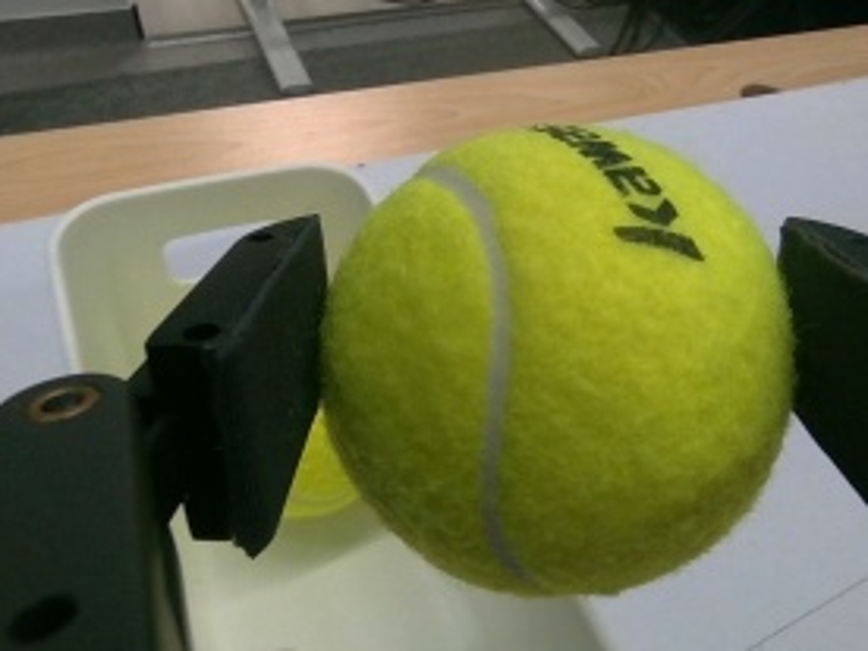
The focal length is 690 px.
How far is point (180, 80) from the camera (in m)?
1.540
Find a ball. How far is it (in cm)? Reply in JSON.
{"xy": [555, 360], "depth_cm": 6.5}
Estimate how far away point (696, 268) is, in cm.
6.9
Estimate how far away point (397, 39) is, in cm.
180.7
